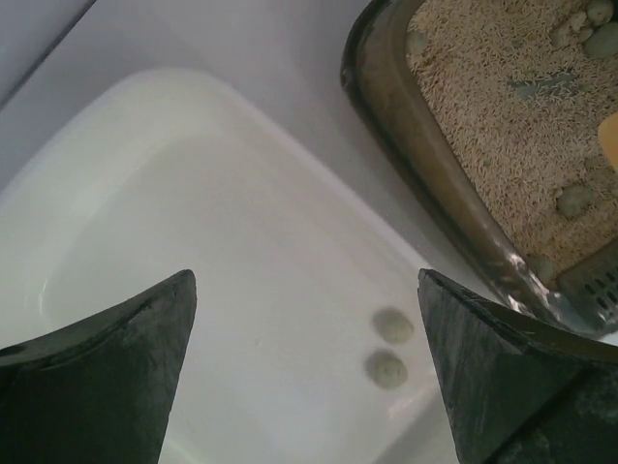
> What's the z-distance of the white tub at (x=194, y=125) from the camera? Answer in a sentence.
In this image, the depth of the white tub at (x=194, y=125) is roughly 36.0 centimeters.
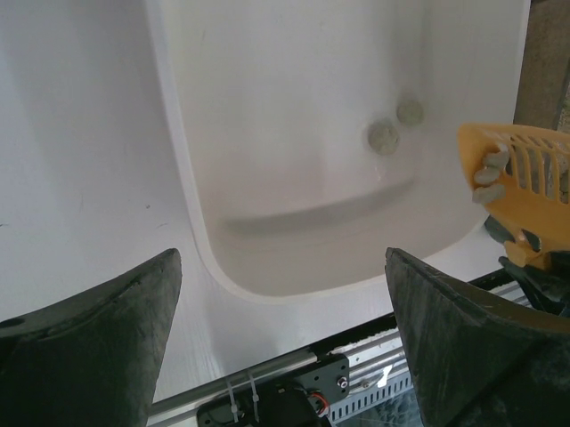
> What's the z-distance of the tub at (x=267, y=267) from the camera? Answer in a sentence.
In this image, the depth of the tub at (x=267, y=267) is roughly 33.9 centimeters.
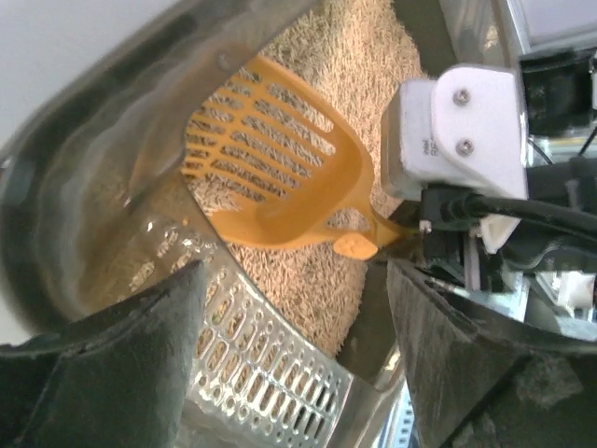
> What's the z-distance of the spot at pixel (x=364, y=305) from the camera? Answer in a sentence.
In this image, the depth of the spot at pixel (x=364, y=305) is roughly 31.8 centimeters.
